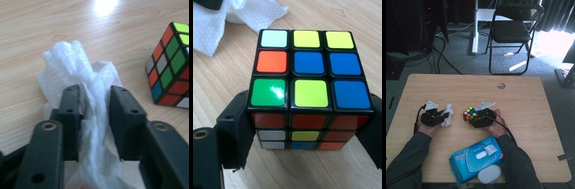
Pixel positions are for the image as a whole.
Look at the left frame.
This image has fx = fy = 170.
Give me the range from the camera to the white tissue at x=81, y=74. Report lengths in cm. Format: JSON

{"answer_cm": 10.5}

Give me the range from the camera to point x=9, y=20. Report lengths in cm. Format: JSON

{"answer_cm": 20.4}

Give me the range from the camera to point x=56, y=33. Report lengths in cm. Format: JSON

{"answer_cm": 20.7}

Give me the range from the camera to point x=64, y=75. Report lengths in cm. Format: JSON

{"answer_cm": 11.5}

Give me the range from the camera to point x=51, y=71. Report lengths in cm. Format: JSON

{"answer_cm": 12.6}

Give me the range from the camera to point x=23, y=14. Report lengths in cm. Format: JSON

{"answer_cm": 21.6}

